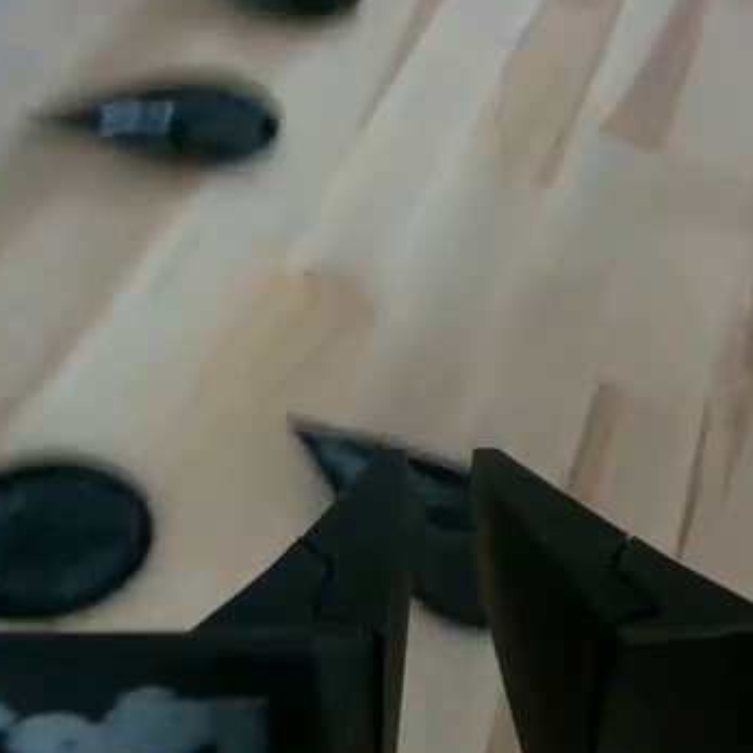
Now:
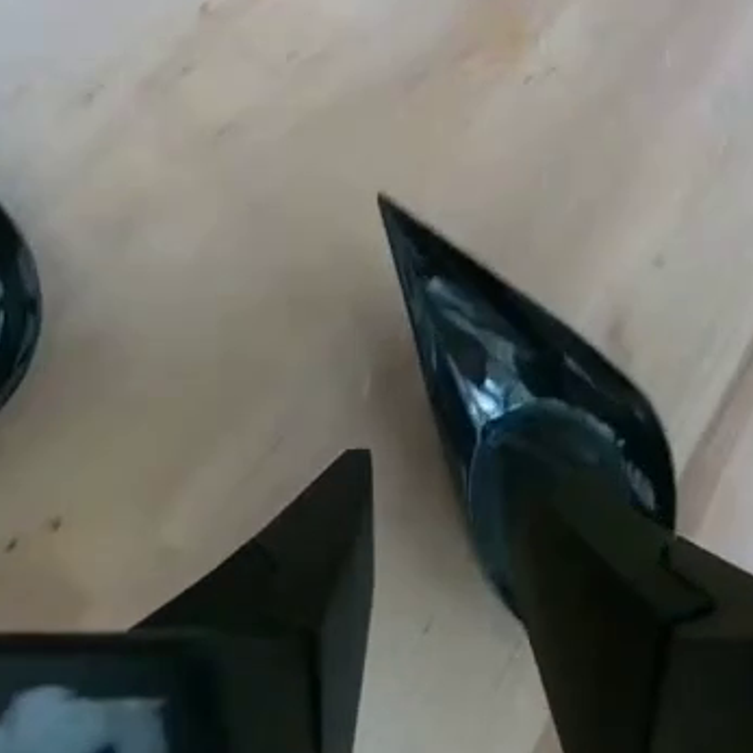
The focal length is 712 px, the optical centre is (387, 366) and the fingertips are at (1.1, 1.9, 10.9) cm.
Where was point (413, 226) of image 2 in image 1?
[325, 440]
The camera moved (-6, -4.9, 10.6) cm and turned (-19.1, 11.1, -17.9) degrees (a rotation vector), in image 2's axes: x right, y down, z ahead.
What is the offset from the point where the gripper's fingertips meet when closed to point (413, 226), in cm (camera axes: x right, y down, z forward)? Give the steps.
Same point in image 1: (325, 440)
Lens distortion: small
Corrected for the turn = (325, 440) rotated by (19.1, -11.1, 17.9) degrees = (197, 154)
Disparity in x = 197 - 413 = -216 px
Pixels from centre = 197 - 387 = -190 px
Depth = (focal length * move right - pixels from centre * move ahead) / disparity = (712 * (-6) - (-190) * 10.6) / (-216) = (-4272 - (-2014)) / (-216) = -2258 / (-216) = 10.5 cm
Right of the camera = (x - centre x) * depth / focal length = (413 - 387) * 10.5 / 712 = 0.4 cm
Down from the camera = (y - centre y) * depth / focal length = (226 - 366) * 10.5 / 712 = -2.1 cm
From the fingertips = (right, down, depth) - fingertips = (0.4, -2.1, 10.5) - (1.1, 1.9, 10.9) = (-0.7, -4.0, -0.4) cm
Would the fingertips close on that exact spot? no
